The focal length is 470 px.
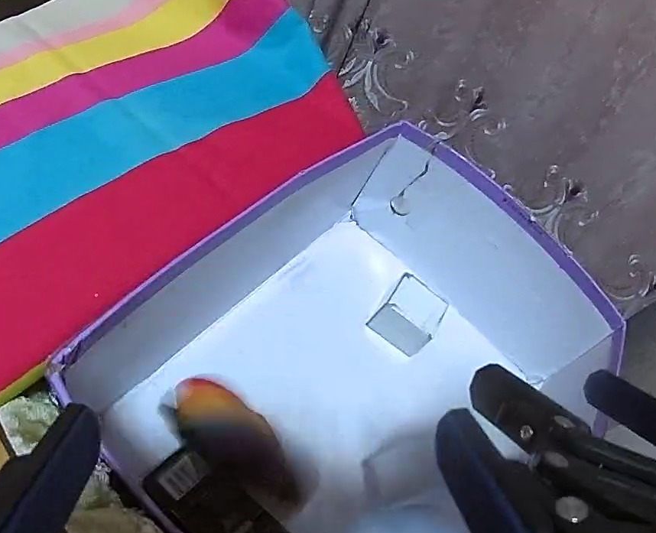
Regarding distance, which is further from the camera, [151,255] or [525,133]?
[525,133]

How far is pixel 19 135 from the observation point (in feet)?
0.77

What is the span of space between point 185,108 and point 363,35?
76.9 cm

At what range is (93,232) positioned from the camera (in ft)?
0.71

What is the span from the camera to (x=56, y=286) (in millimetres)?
193

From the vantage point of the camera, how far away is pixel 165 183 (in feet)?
0.83

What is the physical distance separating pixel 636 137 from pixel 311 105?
26.84 inches

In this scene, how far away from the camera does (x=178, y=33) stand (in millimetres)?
333

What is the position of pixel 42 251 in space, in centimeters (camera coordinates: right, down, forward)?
(-13.9, -0.8, 20.0)

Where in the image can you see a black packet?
[220, 510]

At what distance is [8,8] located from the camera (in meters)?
0.30

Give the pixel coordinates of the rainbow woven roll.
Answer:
(240, 438)

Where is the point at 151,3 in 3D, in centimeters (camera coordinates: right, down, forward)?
(-14.3, -22.6, 33.4)

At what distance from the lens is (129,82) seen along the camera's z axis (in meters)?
0.29

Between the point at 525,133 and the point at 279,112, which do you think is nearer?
the point at 279,112

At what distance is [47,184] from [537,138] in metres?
0.86

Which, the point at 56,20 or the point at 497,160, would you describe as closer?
the point at 56,20

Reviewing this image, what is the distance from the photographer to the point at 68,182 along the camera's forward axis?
228 millimetres

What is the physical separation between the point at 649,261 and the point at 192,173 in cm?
86.8
